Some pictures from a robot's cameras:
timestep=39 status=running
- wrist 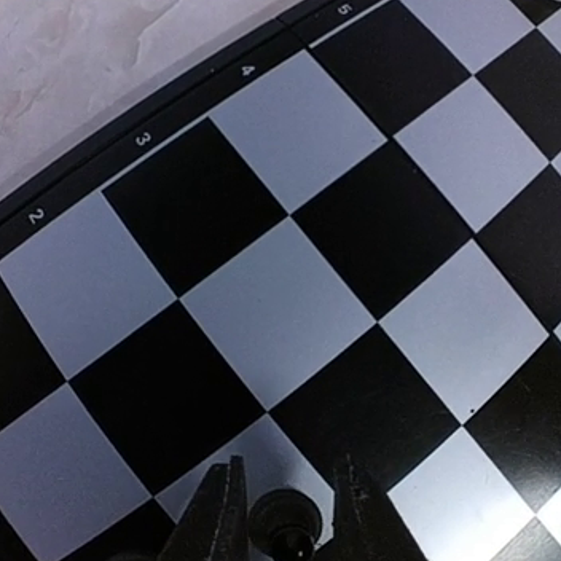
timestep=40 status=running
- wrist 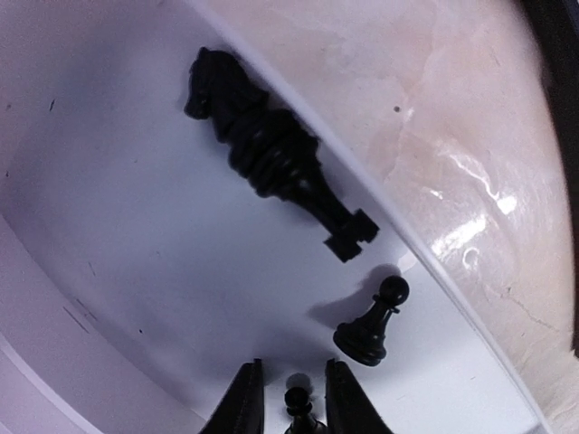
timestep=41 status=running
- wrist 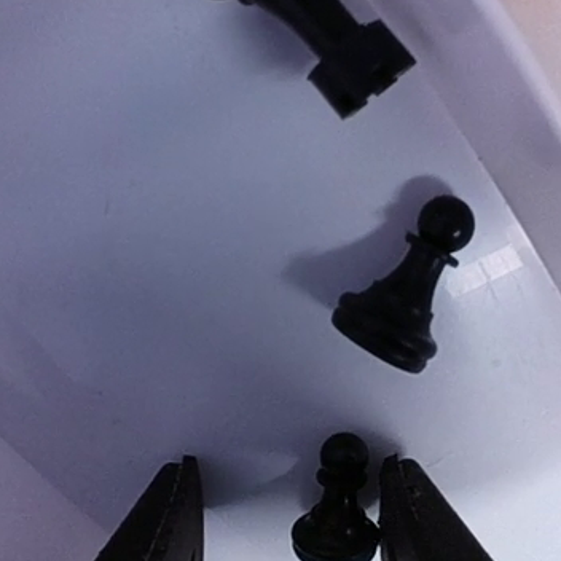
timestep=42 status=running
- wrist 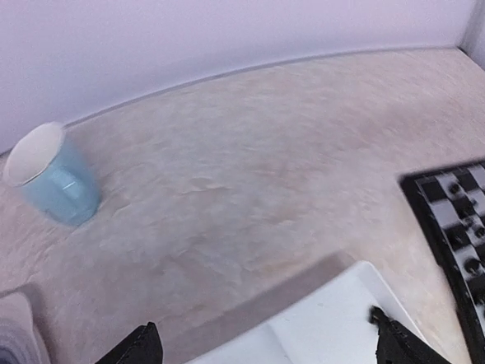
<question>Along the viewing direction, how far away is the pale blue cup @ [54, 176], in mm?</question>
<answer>Roughly 229mm.</answer>
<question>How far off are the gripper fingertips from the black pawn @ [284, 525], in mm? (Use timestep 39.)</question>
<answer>Roughly 13mm.</answer>
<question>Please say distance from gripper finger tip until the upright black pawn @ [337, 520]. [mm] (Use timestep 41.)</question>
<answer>Roughly 11mm.</answer>
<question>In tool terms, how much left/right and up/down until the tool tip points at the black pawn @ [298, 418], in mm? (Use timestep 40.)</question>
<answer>2mm to the right / 17mm down.</answer>
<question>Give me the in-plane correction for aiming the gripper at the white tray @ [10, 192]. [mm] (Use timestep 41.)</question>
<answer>43mm to the left / 54mm up.</answer>
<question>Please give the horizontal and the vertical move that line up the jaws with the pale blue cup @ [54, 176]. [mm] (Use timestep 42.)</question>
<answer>202mm to the left / 5mm up.</answer>
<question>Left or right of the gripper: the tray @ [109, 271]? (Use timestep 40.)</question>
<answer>Left.</answer>
